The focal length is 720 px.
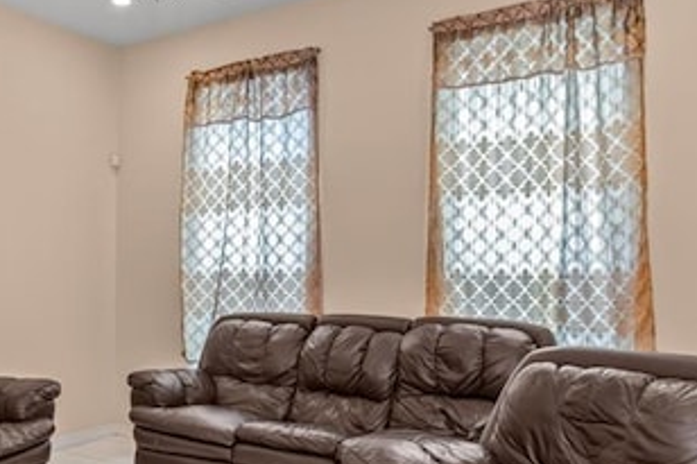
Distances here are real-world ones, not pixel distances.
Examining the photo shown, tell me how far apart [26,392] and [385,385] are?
1.87 meters

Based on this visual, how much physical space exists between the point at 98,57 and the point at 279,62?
1.53 m

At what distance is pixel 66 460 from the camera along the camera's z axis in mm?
4444

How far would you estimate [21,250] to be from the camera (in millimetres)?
4537

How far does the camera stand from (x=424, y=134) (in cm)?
436

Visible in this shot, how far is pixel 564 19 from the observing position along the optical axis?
13.2 feet

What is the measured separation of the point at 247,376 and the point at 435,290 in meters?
1.20

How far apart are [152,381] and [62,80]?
237cm

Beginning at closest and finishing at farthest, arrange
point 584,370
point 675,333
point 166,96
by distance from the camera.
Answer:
point 584,370 → point 675,333 → point 166,96

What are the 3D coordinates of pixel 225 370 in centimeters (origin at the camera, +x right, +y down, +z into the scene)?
(-76, 85, 430)

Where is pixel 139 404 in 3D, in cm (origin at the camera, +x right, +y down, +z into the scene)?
(-120, 99, 393)

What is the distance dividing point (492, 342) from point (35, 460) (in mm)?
2346

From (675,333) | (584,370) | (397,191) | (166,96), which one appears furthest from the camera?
(166,96)

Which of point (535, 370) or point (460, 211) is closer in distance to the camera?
point (535, 370)

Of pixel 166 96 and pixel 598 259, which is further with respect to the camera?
pixel 166 96

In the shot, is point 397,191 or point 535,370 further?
point 397,191

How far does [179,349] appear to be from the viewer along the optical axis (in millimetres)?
5024

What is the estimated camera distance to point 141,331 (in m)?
5.21

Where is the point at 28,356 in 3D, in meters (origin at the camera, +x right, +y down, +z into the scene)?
(-2.18, 0.84, 4.54)

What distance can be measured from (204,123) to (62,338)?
1.84 meters

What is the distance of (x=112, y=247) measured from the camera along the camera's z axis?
535cm

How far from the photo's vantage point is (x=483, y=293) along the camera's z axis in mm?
4128

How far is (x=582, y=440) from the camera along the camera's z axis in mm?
2380
